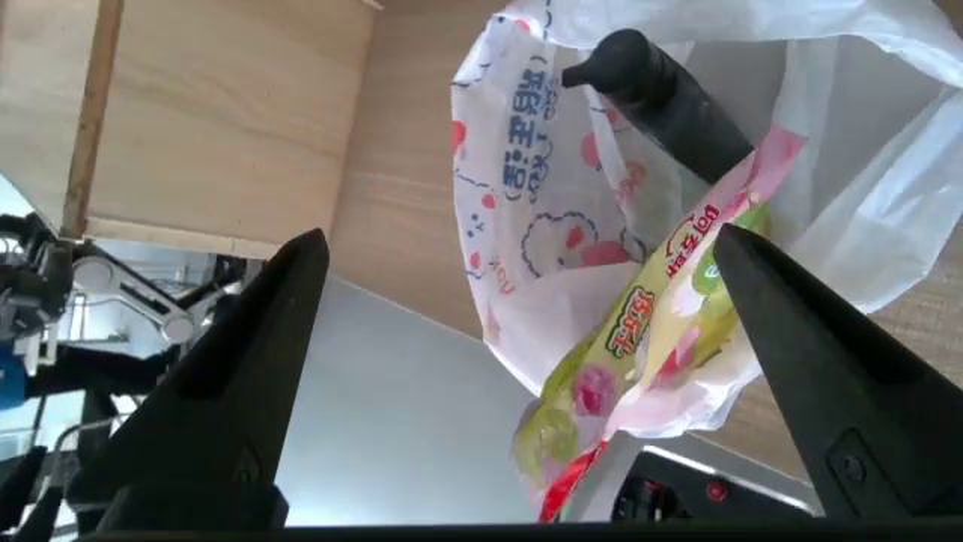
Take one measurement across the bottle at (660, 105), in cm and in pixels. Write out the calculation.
Physical size ≈ 3.7 cm
Edges: (642, 133), (685, 70)
Size in pixels = sqrt((685 - 642)^2 + (133 - 70)^2) = 76 px
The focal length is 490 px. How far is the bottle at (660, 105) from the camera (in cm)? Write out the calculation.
Depth = focal length * physical size / size in pixels = 490 * 3.7 / 76 = 23.9 cm
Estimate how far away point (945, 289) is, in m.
0.240
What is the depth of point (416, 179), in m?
0.516
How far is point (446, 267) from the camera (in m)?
0.471
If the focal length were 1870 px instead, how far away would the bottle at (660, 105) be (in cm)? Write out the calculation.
Depth = focal length * physical size / size in pixels = 1870 * 3.7 / 76 = 91.0 cm
